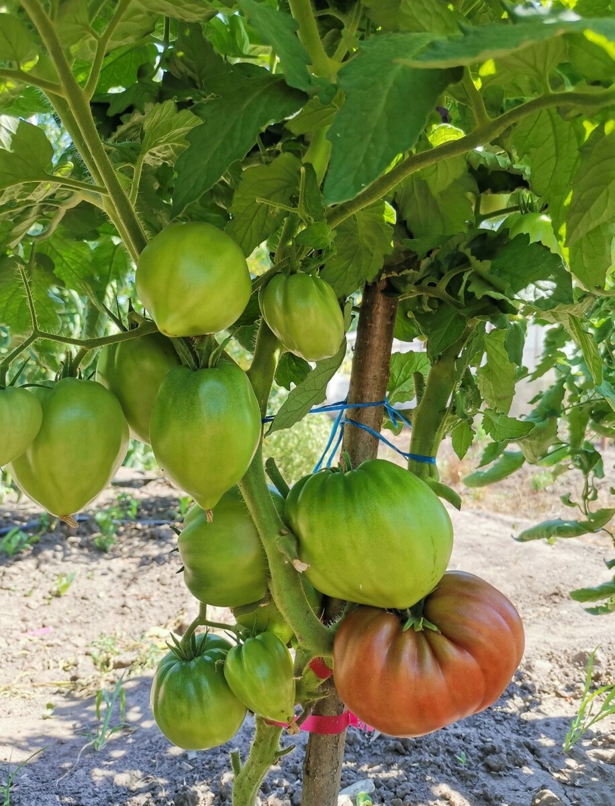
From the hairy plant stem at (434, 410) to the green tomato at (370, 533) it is 13.5cm.
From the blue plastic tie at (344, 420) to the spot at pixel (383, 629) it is 16.9cm.
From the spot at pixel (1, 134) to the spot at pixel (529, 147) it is 29.7cm.
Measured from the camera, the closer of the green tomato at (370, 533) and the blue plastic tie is the green tomato.
